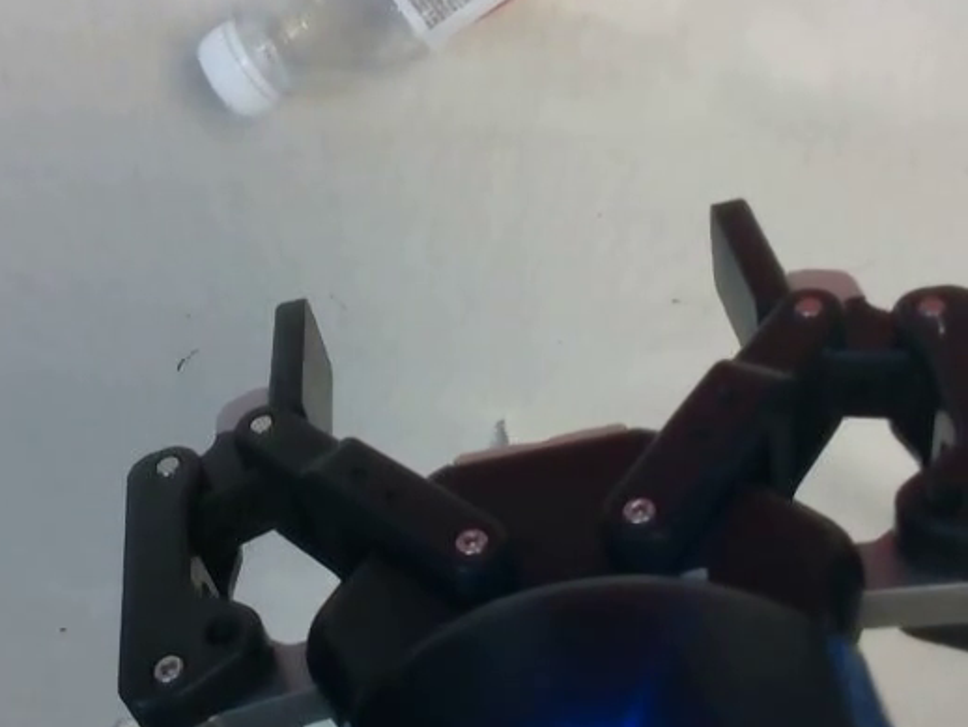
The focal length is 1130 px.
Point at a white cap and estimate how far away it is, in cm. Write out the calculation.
Location: (243, 86)
Edge pixels: (212, 87), (253, 61)
Size in pixels = √((253 − 212)² + (87 − 61)²) = 49 px
Actual size ≈ 1.7 cm
Depth = focal length × actual size / size in pixels = 1130 × 1.7 / 49 = 39.2 cm
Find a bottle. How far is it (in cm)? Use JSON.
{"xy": [352, 21], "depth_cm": 42.8}
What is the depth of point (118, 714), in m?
0.708
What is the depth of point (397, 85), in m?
0.444
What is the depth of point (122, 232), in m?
0.485
